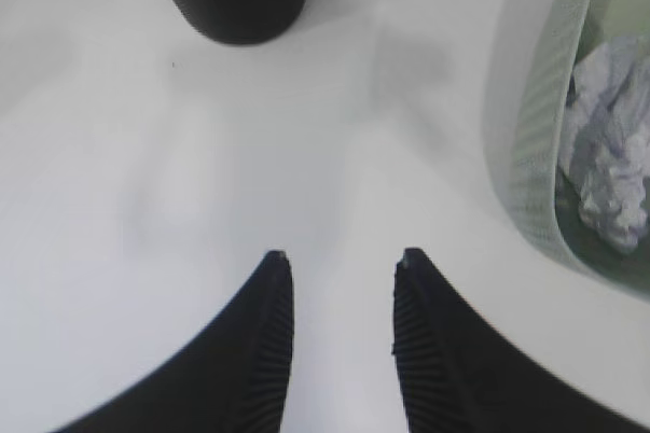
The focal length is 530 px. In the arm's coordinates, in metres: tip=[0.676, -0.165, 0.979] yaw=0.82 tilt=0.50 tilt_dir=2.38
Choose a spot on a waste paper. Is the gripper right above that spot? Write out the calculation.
Waste paper: at (619, 154)
Where the gripper would land: (333, 222)
Error right in the image: about 0.143 m
Error up in the image: about 0.034 m
Image right, in the arm's axes = (cos(yaw), sin(yaw)) = (cos(0.82), sin(0.82)) = (0.682, 0.731)
Image up, in the arm's axes = (-sin(yaw), cos(yaw)) = (-0.731, 0.682)
Move = error right * image right + error up * image up = 0.143 * (0.682, 0.731) + 0.034 * (-0.731, 0.682) = (0.073, 0.128) m
Target = tip + move = (0.676, -0.165) + (0.073, 0.128) = (0.749, -0.037) m
Length of the move = sqrt(0.073^2 + 0.128^2) = 0.147 m
Lined up (within 0.02 m)? 0.147 >= 0.02, so no
